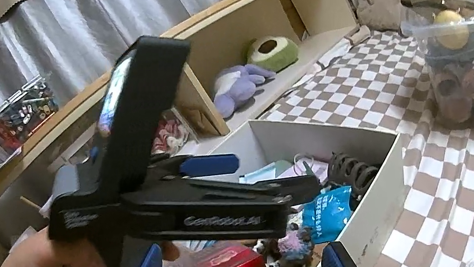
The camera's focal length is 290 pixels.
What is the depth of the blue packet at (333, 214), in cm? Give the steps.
Actual span ≈ 5.7 cm
Edges: (303, 225), (350, 208)
Span in pixels = √((350 - 303)² + (225 - 208)²) = 50 px
Depth = focal length × actual span / span in pixels = 290 × 5.7 / 50 = 33.1 cm
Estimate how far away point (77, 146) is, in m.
0.548
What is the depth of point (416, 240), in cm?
30.0
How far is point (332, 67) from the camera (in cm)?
77.0
